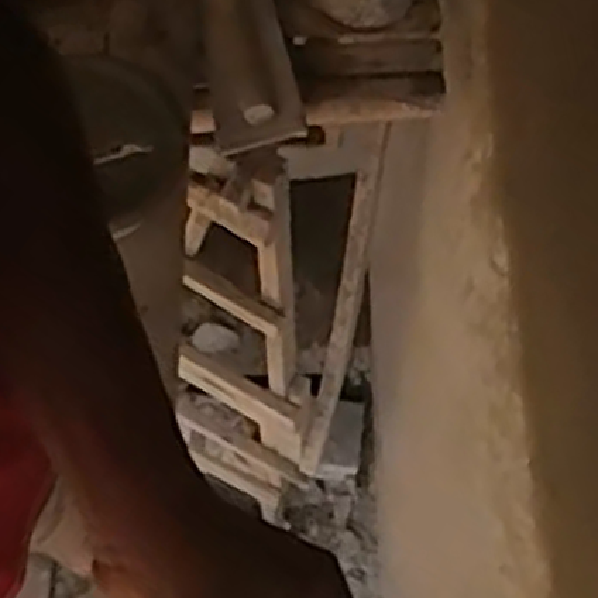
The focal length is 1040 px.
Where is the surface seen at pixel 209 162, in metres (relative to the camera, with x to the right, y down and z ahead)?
(-0.149, -0.227, 1.709)

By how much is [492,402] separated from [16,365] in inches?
48.74

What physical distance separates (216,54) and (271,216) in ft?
0.931

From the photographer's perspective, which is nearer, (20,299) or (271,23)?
(20,299)

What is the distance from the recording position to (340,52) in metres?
1.762

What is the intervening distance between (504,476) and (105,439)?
117.3 cm

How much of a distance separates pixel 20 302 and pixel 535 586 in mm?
1111

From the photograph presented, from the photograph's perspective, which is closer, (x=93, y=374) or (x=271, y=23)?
(x=93, y=374)

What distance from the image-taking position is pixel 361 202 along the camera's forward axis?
2.295 m

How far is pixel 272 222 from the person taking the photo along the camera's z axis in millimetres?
1737

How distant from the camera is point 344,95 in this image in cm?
170.9

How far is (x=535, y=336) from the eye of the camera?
1362 millimetres

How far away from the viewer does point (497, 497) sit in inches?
60.85

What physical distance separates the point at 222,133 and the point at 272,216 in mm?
165

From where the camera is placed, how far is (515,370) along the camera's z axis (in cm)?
144.6

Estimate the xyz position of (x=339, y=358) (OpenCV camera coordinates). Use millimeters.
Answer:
(93, 133, 2426)

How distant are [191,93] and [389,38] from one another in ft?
1.202

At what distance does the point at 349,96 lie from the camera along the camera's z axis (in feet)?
5.592

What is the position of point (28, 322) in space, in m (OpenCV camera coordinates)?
(-0.107, 0.008, 0.416)

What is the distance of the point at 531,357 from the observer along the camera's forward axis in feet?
4.480
